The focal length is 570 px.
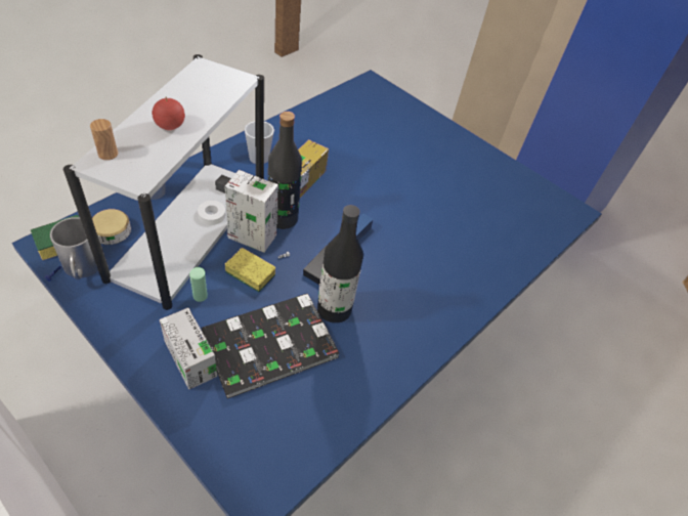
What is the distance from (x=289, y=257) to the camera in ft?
4.291

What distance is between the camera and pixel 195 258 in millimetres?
1257

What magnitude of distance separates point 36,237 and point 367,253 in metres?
0.737

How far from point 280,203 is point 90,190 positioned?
131.6 centimetres

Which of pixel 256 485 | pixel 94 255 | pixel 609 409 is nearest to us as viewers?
pixel 256 485

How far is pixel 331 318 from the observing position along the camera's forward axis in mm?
1195

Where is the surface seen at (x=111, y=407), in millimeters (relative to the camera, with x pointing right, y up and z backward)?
(-708, -455, -1699)

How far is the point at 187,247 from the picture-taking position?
1.276 metres

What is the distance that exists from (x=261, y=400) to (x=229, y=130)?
70.72 inches

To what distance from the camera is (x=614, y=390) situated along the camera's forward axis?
1.946 m

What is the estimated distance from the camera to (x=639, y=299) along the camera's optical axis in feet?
7.292

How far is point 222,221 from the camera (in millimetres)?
1338

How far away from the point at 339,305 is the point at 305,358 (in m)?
0.127

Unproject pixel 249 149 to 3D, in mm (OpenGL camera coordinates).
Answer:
(-248, 282, -1474)

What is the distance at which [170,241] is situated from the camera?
128.1cm

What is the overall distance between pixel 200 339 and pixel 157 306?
0.188 metres

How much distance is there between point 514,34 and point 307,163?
1366 millimetres

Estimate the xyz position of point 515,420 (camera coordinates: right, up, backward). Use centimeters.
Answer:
(54.7, -51.9, -183.2)

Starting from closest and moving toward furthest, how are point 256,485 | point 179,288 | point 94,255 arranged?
1. point 256,485
2. point 94,255
3. point 179,288

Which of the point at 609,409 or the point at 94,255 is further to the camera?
the point at 609,409

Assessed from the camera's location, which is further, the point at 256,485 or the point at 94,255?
the point at 94,255

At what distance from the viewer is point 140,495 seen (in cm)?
155.2
